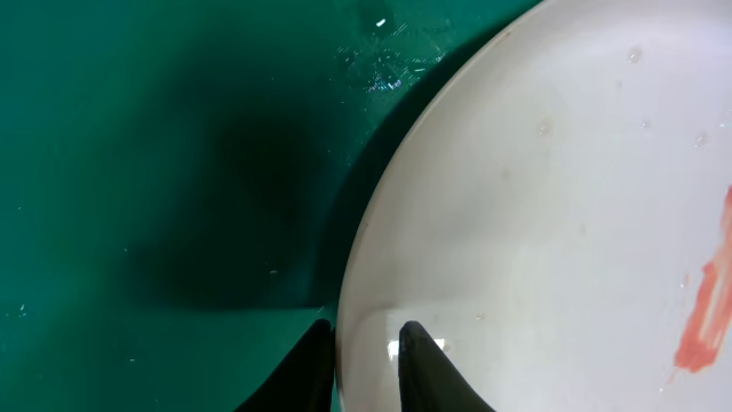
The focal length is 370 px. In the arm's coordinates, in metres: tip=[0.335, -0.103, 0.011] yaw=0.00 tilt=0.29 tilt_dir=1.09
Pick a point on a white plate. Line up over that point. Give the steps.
White plate: at (540, 239)
Where the gripper would land: (362, 327)
Error right in the image ~ 0.053 m
Error up in the image ~ 0.021 m
Image right, in the arm's axes = (cos(yaw), sin(yaw)) = (cos(0.00), sin(0.00)) = (1.000, 0.000)
Image up, in the arm's axes = (-sin(yaw), cos(yaw)) = (0.000, 1.000)
Move = error right * image right + error up * image up = 0.053 * (1.000, 0.000) + 0.021 * (0.000, 1.000) = (0.053, 0.021) m
Target = tip + move = (0.335, -0.103) + (0.053, 0.021) = (0.388, -0.082) m
Length of the move = sqrt(0.053**2 + 0.021**2) = 0.057 m
Already lined up (within 0.02 m)? 0.057 >= 0.02, so no
